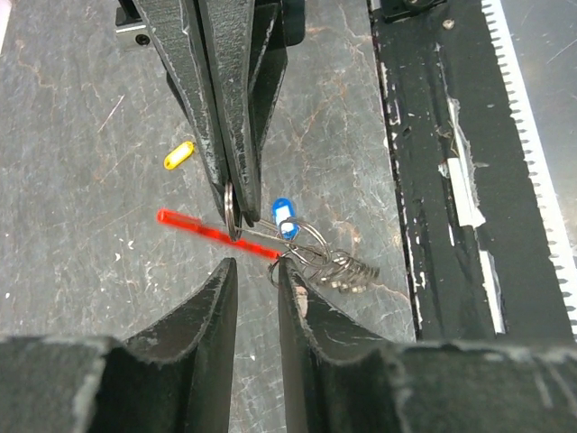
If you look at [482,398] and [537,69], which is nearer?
[482,398]

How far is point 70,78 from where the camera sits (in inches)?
25.03

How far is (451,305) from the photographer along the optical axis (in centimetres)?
35.6

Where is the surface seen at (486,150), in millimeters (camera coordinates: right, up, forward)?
(188, 63, 384)

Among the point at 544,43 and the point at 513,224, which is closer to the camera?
the point at 513,224

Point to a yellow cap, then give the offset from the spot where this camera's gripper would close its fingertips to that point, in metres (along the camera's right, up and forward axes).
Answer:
[179, 153], offset (-0.130, 0.101, 0.352)

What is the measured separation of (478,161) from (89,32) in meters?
0.65

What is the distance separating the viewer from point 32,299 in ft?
1.70

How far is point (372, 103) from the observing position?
441mm

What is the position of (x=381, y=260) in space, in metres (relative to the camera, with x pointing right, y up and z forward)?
(0.090, -0.043, 0.388)

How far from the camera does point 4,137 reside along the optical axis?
65.0cm

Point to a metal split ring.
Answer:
(230, 209)

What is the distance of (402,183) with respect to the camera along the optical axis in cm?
40.3

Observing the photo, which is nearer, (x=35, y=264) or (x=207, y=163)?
(x=207, y=163)

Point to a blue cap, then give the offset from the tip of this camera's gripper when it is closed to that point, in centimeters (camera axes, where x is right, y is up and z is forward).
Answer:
(282, 216), offset (0.5, 2.0, 28.5)

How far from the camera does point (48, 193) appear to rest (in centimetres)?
57.0

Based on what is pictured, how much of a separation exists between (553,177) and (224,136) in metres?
0.35

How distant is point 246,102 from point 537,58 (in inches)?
15.66

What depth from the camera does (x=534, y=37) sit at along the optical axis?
1.325 ft

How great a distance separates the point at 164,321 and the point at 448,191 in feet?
1.16
